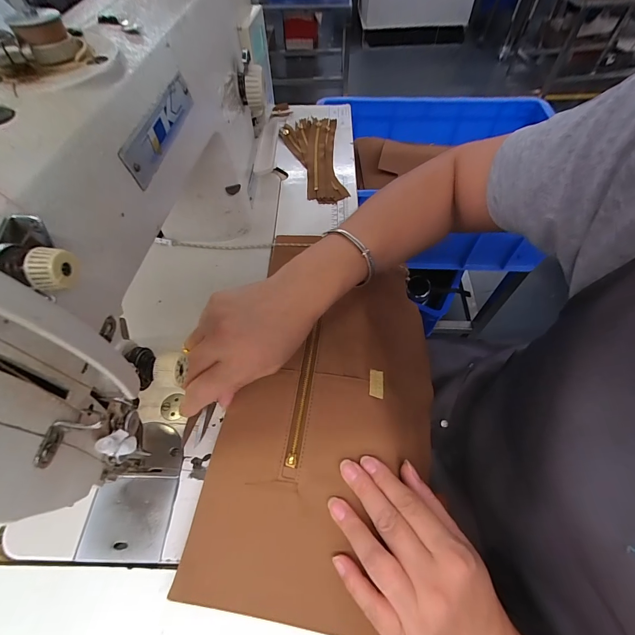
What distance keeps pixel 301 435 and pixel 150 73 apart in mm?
282

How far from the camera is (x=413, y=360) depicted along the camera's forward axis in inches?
13.96

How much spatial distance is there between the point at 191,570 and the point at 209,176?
348 millimetres

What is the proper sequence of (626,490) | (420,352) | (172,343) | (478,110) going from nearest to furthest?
(626,490)
(172,343)
(420,352)
(478,110)

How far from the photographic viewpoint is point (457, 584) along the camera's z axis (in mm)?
204

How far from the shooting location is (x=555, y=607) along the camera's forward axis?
226 mm

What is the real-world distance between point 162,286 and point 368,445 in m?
0.285

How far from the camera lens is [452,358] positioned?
1.675ft

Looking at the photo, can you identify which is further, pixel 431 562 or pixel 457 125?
pixel 457 125

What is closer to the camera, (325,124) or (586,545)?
(586,545)

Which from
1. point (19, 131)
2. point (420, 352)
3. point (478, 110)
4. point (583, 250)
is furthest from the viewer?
point (478, 110)

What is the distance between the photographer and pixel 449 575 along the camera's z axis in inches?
8.10

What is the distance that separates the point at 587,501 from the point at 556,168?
0.757 ft

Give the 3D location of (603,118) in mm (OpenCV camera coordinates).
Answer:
(194, -135, 218)

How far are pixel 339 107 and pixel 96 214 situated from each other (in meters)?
0.551

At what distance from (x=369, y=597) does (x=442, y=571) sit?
0.051 metres

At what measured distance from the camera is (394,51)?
84.88 inches

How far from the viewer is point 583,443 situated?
0.211m

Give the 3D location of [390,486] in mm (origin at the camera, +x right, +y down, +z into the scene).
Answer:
(56, 130, 246)

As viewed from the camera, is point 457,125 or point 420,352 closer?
point 420,352

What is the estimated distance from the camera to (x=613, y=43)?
185.4 centimetres

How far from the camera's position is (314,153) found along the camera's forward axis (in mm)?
496

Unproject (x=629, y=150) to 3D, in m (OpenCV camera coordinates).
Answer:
(0.197, -0.106, 0.203)
